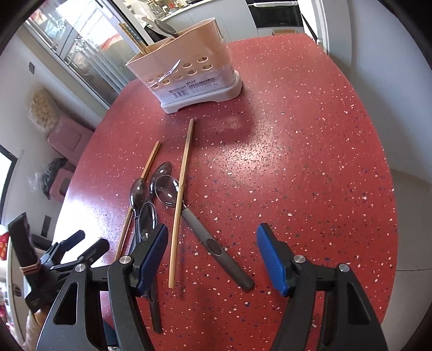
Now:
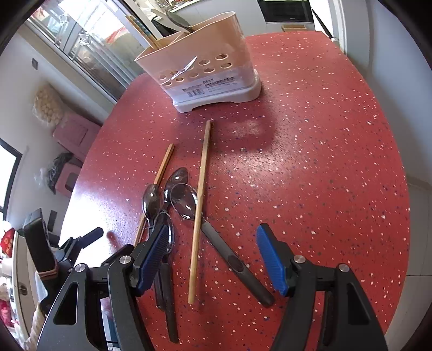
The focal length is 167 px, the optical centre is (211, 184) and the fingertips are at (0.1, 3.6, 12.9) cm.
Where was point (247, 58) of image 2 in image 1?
[227, 60]
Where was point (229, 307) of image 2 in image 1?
[209, 292]
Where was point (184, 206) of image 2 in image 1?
[166, 195]
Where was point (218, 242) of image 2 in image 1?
[198, 228]
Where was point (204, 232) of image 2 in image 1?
[185, 218]
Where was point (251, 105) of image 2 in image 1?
[231, 103]
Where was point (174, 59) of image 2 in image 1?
[160, 63]
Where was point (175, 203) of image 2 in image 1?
[159, 193]
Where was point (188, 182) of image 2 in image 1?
[172, 174]
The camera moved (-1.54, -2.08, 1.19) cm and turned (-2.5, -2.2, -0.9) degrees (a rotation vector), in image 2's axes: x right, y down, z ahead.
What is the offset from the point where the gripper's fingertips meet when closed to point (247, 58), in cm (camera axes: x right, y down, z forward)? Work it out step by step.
In image 1: (227, 60)
Lens distortion: too large to triangulate
Depth by eye ≈ 16.9 cm
Right of the camera ≈ 4.7 cm
Down from the camera ≈ -16.6 cm
From the fingertips = (right, down, depth) − fingertips = (4.7, -16.6, 16.9) − (0.1, 3.6, 12.9) = (4.6, -20.2, 4.0) cm
If I closed now, would that point be between the fingertips? no
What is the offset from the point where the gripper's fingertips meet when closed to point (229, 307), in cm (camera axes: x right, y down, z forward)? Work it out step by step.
In image 1: (209, 292)
Lens distortion: too large to triangulate
Depth by eye ≈ 13.0 cm
Right of the camera ≈ 1.8 cm
Down from the camera ≈ 12.0 cm
From the fingertips = (right, down, depth) − fingertips = (1.8, 12.0, 13.0) − (0.1, 3.6, 12.9) = (1.7, 8.4, 0.1) cm
If I closed now, would that point be between the fingertips? no
